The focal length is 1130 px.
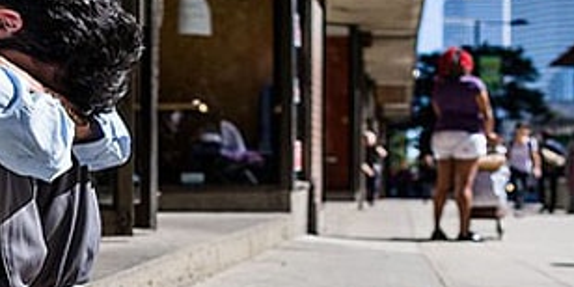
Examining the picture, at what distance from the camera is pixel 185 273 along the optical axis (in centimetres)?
476

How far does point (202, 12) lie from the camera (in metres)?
9.81

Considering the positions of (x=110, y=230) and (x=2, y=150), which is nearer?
(x=2, y=150)

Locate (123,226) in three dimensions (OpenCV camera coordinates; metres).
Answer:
(-0.78, 0.40, 5.36)

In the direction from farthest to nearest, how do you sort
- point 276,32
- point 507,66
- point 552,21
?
point 552,21 > point 507,66 > point 276,32

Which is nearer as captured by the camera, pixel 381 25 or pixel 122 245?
pixel 122 245

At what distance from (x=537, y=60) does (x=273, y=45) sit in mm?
63112

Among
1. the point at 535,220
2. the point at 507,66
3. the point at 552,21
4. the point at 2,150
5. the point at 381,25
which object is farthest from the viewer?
the point at 552,21

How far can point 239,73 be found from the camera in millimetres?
9830

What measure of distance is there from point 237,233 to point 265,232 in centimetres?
116

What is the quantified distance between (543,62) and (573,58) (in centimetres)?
805

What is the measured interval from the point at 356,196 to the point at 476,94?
9001 mm

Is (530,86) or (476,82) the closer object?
(476,82)

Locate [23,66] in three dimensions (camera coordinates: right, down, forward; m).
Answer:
(-0.49, -0.14, 2.10)

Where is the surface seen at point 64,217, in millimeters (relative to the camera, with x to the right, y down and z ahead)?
(-456, 151, 2301)

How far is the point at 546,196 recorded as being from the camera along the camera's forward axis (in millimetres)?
19665

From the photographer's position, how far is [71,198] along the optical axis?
2311mm

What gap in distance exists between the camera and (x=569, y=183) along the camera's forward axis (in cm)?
1862

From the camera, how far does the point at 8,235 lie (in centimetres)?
201

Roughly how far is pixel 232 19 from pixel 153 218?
442cm

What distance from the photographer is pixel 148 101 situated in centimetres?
576

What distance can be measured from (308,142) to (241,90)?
2.43ft

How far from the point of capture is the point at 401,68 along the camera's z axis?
97.0 feet
